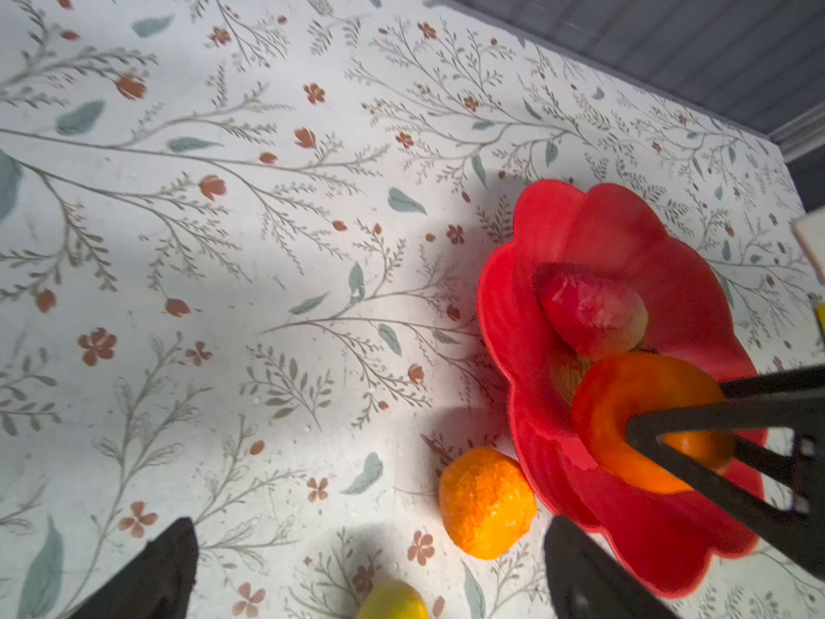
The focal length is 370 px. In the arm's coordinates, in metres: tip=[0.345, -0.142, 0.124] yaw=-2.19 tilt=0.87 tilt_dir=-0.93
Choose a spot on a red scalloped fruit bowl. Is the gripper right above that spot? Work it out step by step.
Red scalloped fruit bowl: at (596, 229)
Spot straight below the gripper: (294, 504)
Gap right in the image ≈ 0.223 m
Gap up in the image ≈ 0.183 m
Image right, in the arm's axes = (cos(yaw), sin(yaw)) = (cos(-2.19), sin(-2.19)) = (-0.580, -0.814)
Image up, in the arm's axes = (-sin(yaw), cos(yaw)) = (0.814, -0.580)
Move = gap right · image right + gap up · image up = 0.223 · (-0.580, -0.814) + 0.183 · (0.814, -0.580) = (0.020, -0.288) m
Target = tip + move = (0.345, -0.142) + (0.020, -0.288) = (0.365, -0.430) m
Distance to move = √(0.020² + (-0.288)²) = 0.289 m
Lined up (within 0.02 m)? 0.289 ≥ 0.02, so no
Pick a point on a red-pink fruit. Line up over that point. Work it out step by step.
Red-pink fruit: at (596, 314)
Spot straight below the gripper: (294, 504)
Gap right in the image ≈ 0.189 m
Gap up in the image ≈ 0.107 m
Image right, in the arm's axes = (cos(yaw), sin(yaw)) = (cos(-2.19), sin(-2.19)) = (-0.580, -0.814)
Image up, in the arm's axes = (-sin(yaw), cos(yaw)) = (0.814, -0.580)
Move = gap right · image right + gap up · image up = 0.189 · (-0.580, -0.814) + 0.107 · (0.814, -0.580) = (-0.023, -0.216) m
Target = tip + move = (0.345, -0.142) + (-0.023, -0.216) = (0.322, -0.358) m
Distance to move = √((-0.023)² + (-0.216)²) = 0.217 m
Already lined up (within 0.02 m)? 0.217 ≥ 0.02, so no
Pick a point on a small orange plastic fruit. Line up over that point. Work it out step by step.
Small orange plastic fruit: at (487, 501)
Spot straight below the gripper: (294, 504)
Gap right in the image ≈ 0.087 m
Gap up in the image ≈ 0.002 m
Image right, in the arm's axes = (cos(yaw), sin(yaw)) = (cos(-2.19), sin(-2.19)) = (-0.580, -0.814)
Image up, in the arm's axes = (-sin(yaw), cos(yaw)) = (0.814, -0.580)
Move = gap right · image right + gap up · image up = 0.087 · (-0.580, -0.814) + 0.002 · (0.814, -0.580) = (-0.049, -0.072) m
Target = tip + move = (0.345, -0.142) + (-0.049, -0.072) = (0.296, -0.214) m
Distance to move = √((-0.049)² + (-0.072)²) = 0.087 m
Already lined up (within 0.02 m)? 0.087 ≥ 0.02, so no
